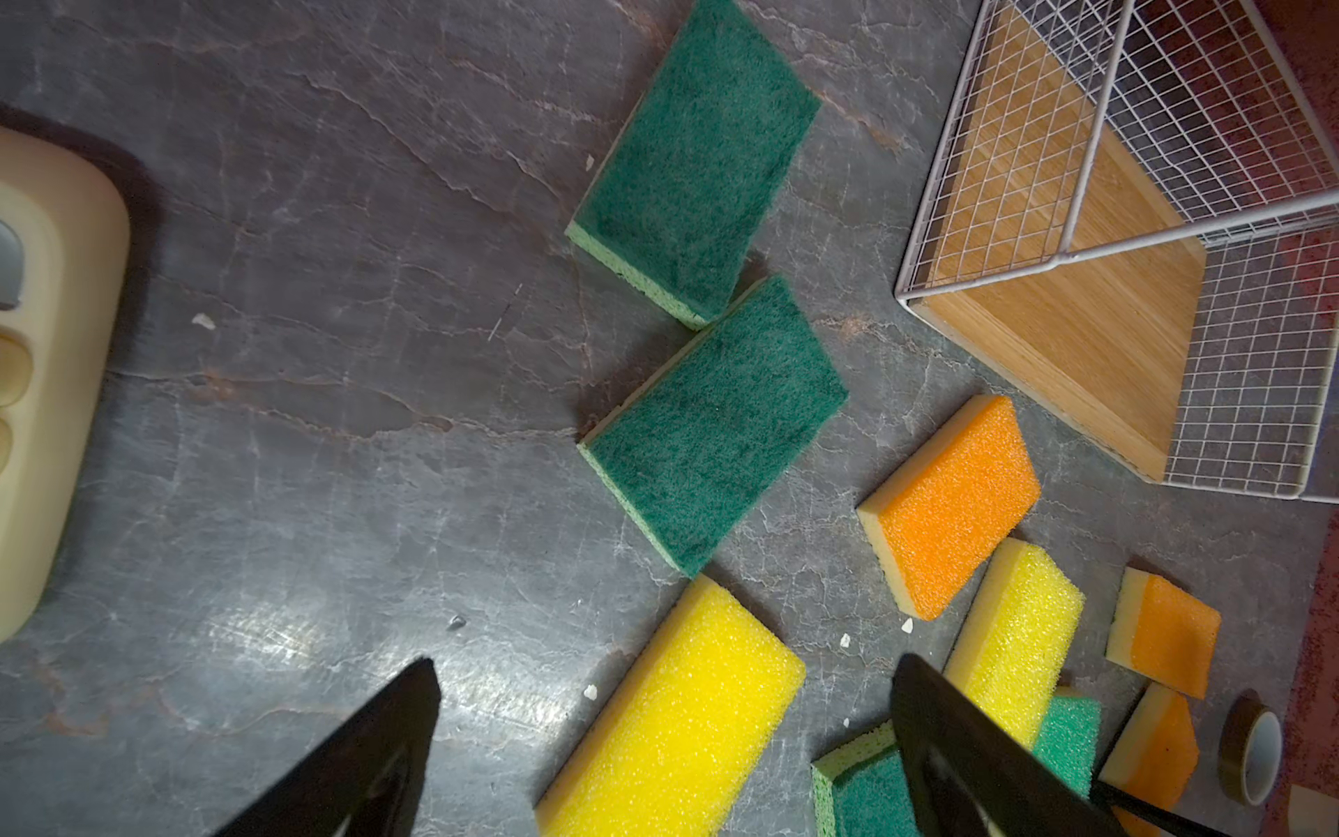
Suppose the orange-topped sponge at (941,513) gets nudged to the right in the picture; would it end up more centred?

no

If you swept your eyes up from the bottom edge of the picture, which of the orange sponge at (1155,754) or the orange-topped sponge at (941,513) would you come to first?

the orange sponge

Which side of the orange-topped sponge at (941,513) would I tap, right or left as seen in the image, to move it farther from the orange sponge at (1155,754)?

right

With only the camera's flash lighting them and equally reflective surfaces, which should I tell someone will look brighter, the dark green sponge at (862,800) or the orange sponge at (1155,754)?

the dark green sponge

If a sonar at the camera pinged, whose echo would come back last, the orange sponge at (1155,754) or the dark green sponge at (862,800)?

the orange sponge

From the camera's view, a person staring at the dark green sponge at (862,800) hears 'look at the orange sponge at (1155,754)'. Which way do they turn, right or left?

right

